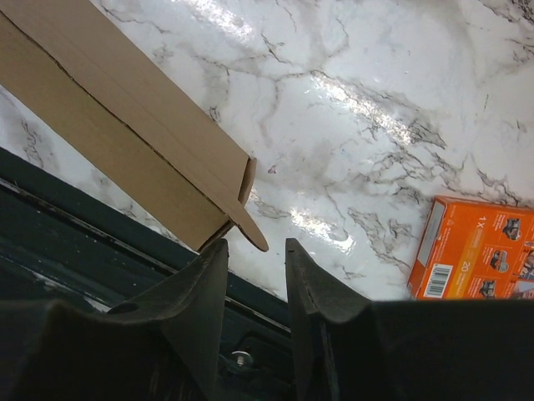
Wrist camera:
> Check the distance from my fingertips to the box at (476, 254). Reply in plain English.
Measured from the fingertips, the box at (476, 254) is 242 millimeters away.
